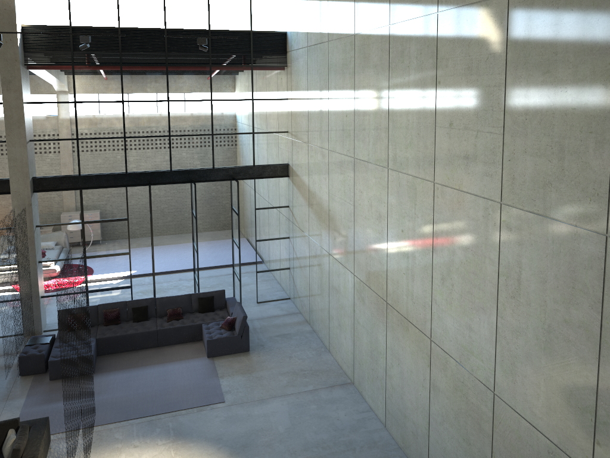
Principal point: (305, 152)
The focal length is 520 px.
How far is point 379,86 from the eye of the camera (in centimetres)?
873

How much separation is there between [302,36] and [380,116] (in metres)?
4.61

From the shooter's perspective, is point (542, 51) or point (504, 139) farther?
point (504, 139)

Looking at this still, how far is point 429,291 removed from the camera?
7.46 meters

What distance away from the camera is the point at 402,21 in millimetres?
7891

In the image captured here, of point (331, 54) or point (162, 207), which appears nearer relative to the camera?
point (331, 54)

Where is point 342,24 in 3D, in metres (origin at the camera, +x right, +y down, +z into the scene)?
(0.72, -2.49, 10.15)

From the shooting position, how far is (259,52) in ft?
45.0

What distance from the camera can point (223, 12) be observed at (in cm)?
1332

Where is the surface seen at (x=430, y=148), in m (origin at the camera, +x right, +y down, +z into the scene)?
(1.74, -0.05, 7.27)

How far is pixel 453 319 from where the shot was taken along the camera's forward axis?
691 cm

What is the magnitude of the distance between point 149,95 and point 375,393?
850 centimetres

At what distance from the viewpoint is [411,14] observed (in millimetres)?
7589

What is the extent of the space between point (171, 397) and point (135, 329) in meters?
2.44

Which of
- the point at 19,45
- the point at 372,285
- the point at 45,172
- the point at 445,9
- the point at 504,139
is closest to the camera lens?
the point at 504,139

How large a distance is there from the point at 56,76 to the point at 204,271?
25.7ft

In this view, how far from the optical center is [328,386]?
10.4 meters

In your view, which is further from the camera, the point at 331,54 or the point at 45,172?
the point at 45,172

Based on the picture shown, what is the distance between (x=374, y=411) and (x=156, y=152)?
7797 millimetres

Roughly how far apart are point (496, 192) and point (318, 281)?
7057 millimetres

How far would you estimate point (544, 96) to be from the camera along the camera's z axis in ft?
17.0

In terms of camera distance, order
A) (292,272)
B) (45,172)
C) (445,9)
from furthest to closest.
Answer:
(292,272)
(45,172)
(445,9)

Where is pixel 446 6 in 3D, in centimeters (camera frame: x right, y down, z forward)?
(183, -189, 675)
